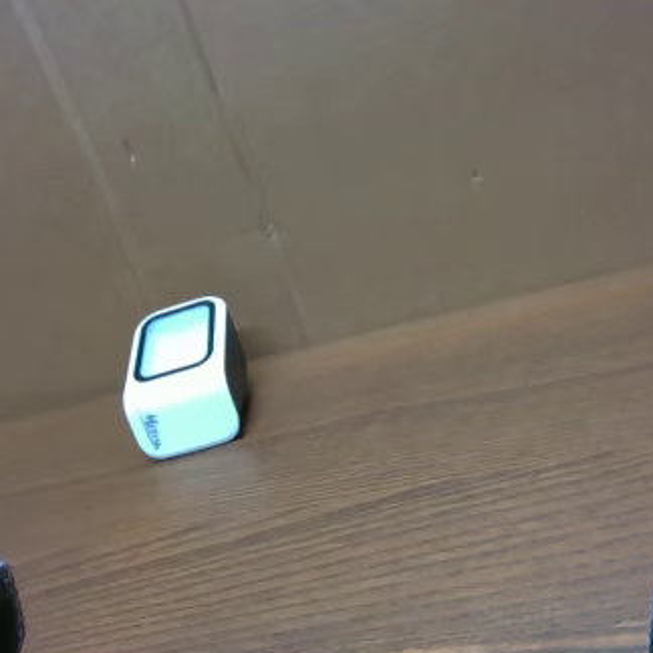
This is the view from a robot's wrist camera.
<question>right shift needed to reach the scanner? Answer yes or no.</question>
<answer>No.</answer>
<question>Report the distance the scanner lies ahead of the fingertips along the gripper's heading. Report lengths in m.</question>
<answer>0.397 meters.</answer>
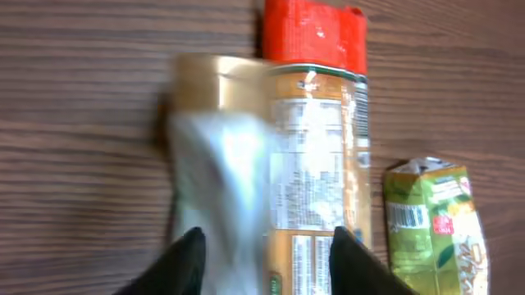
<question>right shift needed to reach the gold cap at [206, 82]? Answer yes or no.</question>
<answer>No.</answer>
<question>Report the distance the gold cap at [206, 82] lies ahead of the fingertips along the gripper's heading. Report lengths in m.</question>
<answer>0.067 meters.</answer>
